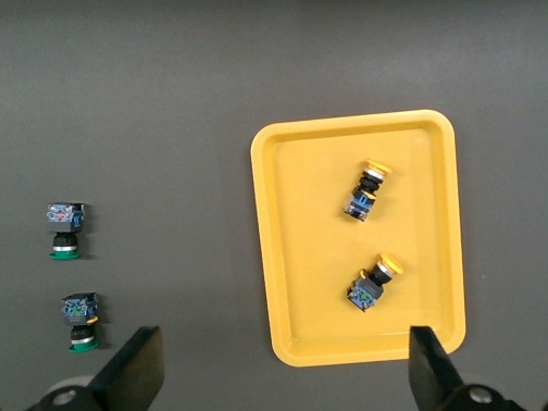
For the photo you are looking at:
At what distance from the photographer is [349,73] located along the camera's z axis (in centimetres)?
55.6

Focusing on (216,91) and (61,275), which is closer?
(216,91)

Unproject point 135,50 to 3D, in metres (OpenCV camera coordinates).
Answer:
(-0.189, -0.213, 0.584)

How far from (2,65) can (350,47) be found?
0.48 m

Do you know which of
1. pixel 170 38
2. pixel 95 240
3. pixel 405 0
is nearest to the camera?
pixel 405 0

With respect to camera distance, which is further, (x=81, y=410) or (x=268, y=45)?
(x=268, y=45)

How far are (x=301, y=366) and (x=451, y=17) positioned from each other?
1.736ft

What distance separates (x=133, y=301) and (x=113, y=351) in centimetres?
8.4

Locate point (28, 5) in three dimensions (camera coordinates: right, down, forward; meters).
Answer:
(-0.336, -0.275, 0.592)

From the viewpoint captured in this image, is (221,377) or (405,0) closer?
(405,0)

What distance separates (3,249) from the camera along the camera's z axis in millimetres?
643

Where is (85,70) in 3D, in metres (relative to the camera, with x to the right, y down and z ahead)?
(-0.261, -0.188, 0.595)

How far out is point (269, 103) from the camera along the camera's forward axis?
573 mm

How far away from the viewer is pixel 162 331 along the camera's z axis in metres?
0.63

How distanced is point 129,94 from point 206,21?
0.14 meters

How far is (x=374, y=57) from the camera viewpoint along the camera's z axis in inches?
21.65

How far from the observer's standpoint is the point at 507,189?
0.55 metres

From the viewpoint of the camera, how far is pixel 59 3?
0.59 m

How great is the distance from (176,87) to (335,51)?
22.2 cm

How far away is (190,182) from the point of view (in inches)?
23.60

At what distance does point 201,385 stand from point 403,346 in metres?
0.30

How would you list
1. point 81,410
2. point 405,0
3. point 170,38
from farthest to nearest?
1. point 170,38
2. point 405,0
3. point 81,410

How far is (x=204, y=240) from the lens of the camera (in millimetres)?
608
